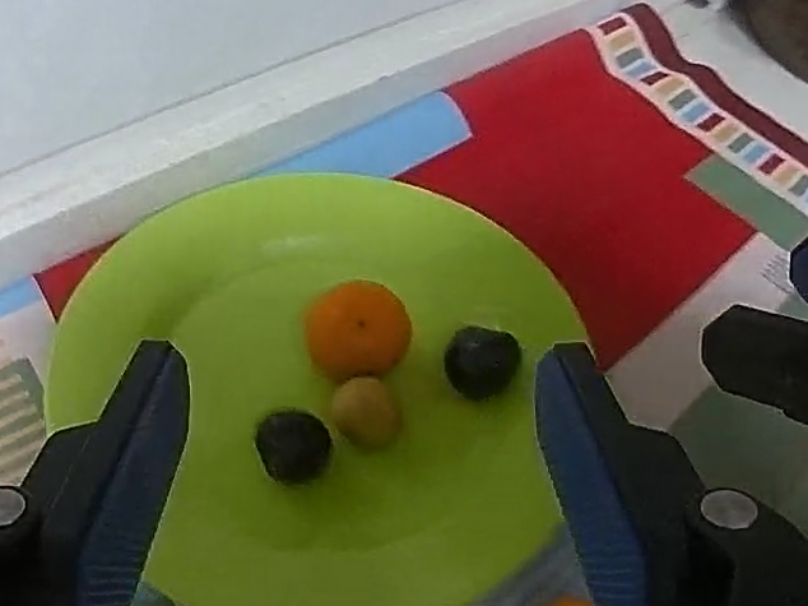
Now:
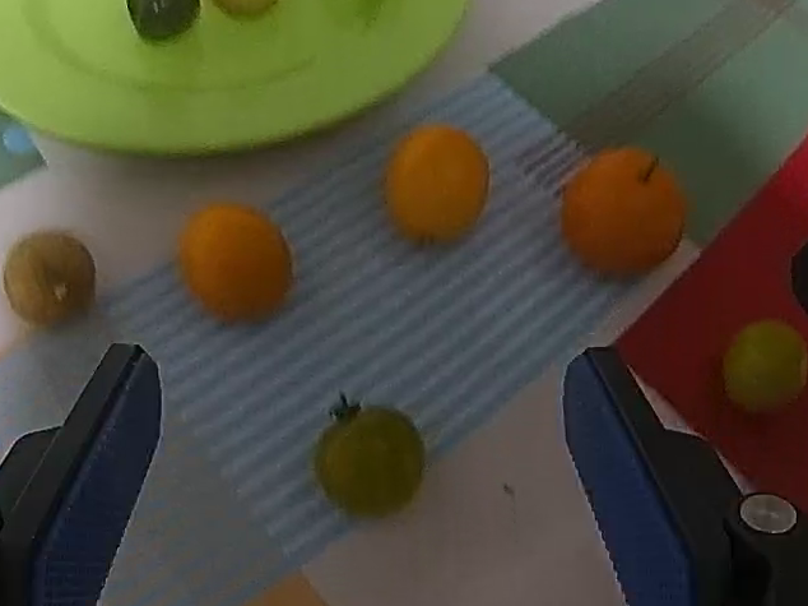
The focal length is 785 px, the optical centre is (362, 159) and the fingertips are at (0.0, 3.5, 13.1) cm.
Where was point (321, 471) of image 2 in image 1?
out of view
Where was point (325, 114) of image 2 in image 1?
[468, 581]
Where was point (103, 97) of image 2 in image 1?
[242, 556]
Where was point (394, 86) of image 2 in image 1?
[533, 550]
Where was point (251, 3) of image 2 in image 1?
[379, 432]
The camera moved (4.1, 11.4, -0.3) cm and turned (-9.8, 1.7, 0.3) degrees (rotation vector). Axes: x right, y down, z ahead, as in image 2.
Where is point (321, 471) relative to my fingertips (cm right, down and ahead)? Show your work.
Match in image 1: out of view, so can't triangulate
Estimated depth ≈ 18.3 cm
Right of the camera ≈ -1.0 cm
Down from the camera ≈ 7.7 cm
Offset = (right, down, depth) − fingertips = (-1.0, 7.7, 18.3) − (0.0, 3.5, 13.1) = (-1.0, 4.2, 5.2) cm
Between the fingers? no
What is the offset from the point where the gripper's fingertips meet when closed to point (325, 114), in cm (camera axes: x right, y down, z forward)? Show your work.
Match in image 1: (468, 581)
Lens distortion: too large to triangulate
Estimated depth ≈ 25.6 cm
Right of the camera = (x − centre x) × depth / focal length = (325 − 362) × 25.6 / 785 = -1.2 cm
Down from the camera = (y − centre y) × depth / focal length = (114 − 159) × 25.6 / 785 = -1.5 cm
Offset = (right, down, depth) − fingertips = (-1.2, -1.5, 25.6) − (0.0, 3.5, 13.1) = (-1.2, -5.0, 12.5) cm
Between the fingers? no
